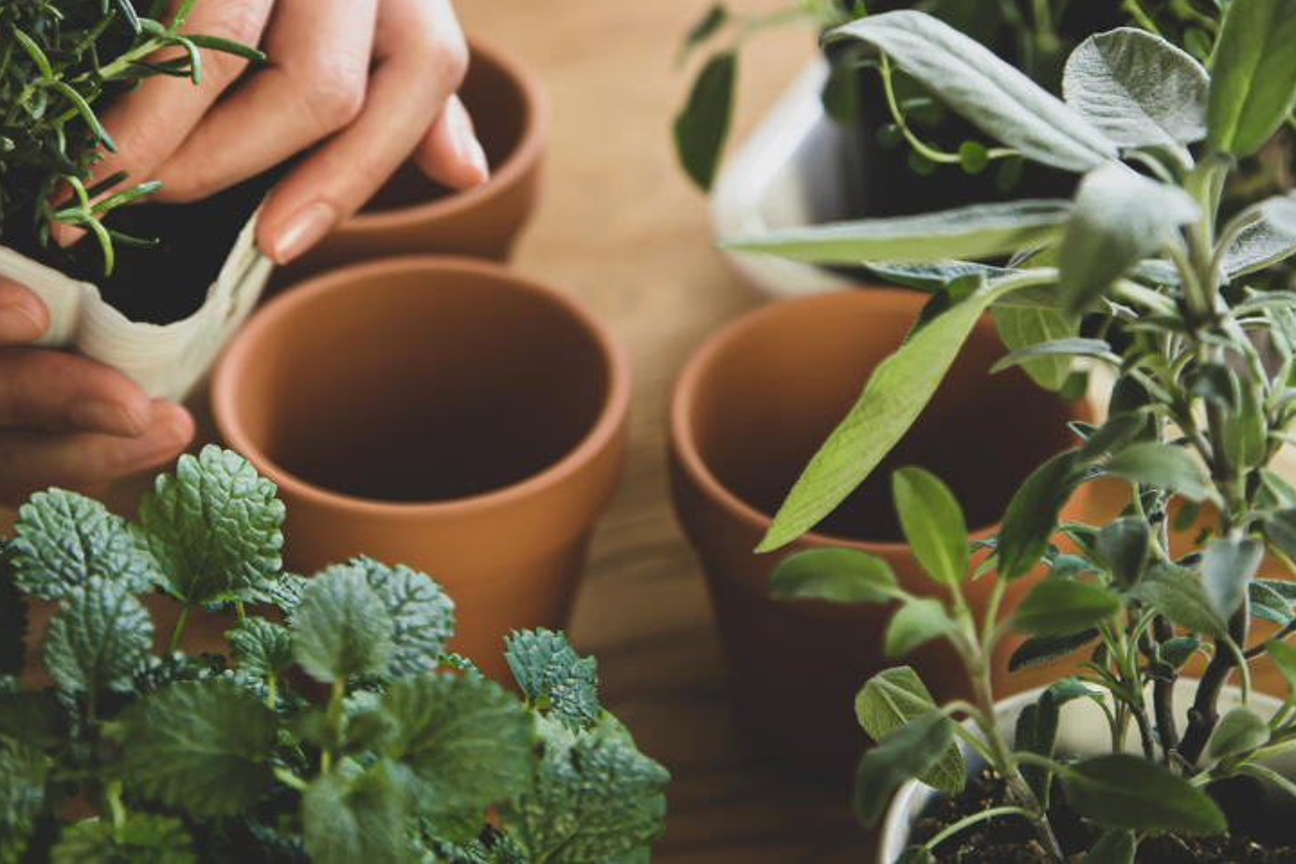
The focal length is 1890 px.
- Give me the direct distance from the textured green leaf at [920, 234] to point [1118, 65].
(A) 108 millimetres
(B) 726 millimetres
(C) 385 millimetres
(D) 204 millimetres
- A
- Could you estimate how far the textured green leaf at [920, 234] is from the camera?
(A) 212 millimetres
(B) 398 millimetres
- B
- What depth would a depth sensor at the camera report for point [38, 531]?
(A) 81 millimetres
(B) 258 millimetres
(C) 460 millimetres
(D) 145 millimetres
- C
- How far from the camera would you say point [1201, 297] is?
(A) 716 millimetres
(B) 443 millimetres
- B
- Calculate the distance from point [1260, 53] to point [1201, 297].
(A) 89 millimetres
(B) 58 millimetres
(C) 38 millimetres
(D) 136 millimetres
- B
- Give me the depth of point [1260, 53].
(A) 923 millimetres
(B) 636 millimetres
(C) 1338 millimetres
(D) 439 millimetres
- D
- What distance is point [1118, 65] from the camera at?
(A) 113 millimetres
(B) 476 millimetres
(C) 975 millimetres
(D) 232 millimetres
- B
